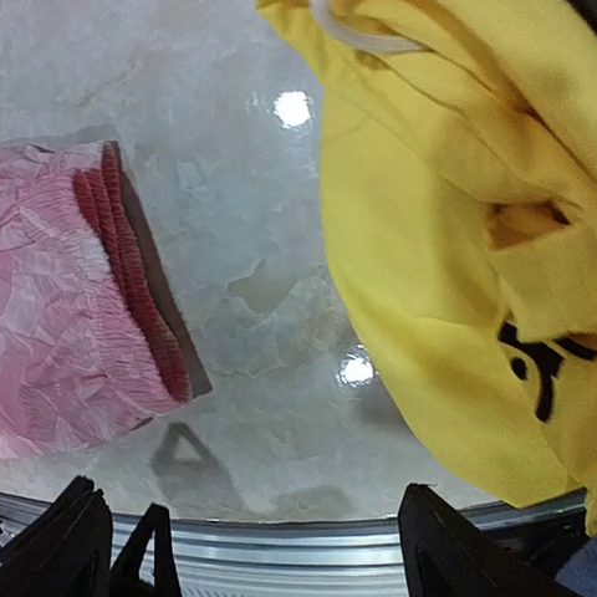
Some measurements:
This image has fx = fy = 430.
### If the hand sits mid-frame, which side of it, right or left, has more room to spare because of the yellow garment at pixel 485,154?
Left

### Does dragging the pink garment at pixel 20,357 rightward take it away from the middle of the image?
No

